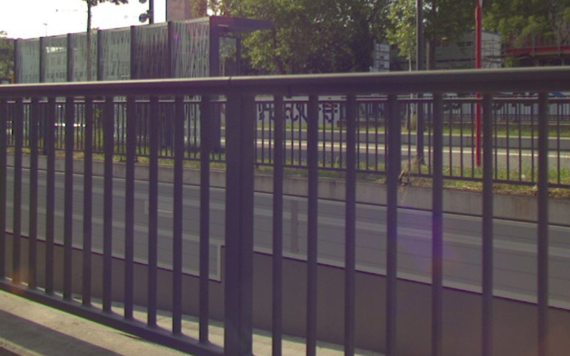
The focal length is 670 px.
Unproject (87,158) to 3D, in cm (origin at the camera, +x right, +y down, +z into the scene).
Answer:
(-376, -34, 1259)

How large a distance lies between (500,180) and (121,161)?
20.3 ft

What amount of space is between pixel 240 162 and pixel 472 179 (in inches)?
131

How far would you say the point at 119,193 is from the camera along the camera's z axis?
36.0ft

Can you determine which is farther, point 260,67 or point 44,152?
point 44,152

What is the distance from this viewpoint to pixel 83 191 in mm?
11510

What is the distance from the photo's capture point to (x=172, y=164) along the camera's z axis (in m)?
10.9

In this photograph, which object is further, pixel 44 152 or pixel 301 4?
pixel 301 4

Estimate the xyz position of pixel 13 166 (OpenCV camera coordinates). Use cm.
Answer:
(-532, -18, 1288)

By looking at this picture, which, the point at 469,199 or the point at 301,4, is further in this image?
the point at 301,4

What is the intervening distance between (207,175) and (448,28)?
49.6m

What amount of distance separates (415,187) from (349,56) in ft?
181

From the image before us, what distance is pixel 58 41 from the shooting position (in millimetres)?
16205

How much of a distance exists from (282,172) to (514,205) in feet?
14.2

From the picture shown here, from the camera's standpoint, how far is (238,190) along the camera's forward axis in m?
9.50

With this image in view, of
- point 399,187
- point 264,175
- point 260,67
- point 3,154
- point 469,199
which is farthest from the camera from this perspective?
point 3,154

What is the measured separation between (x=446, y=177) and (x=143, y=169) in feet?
16.2

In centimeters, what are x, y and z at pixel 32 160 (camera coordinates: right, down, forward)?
(-481, -31, 1250)

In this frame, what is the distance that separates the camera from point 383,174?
33.0 ft

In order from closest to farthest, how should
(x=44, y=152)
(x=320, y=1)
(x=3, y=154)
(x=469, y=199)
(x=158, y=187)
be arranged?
(x=469, y=199), (x=158, y=187), (x=44, y=152), (x=3, y=154), (x=320, y=1)

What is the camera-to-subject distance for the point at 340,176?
33.1ft

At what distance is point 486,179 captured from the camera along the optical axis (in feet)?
25.1

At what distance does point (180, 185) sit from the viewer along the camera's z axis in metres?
10.2
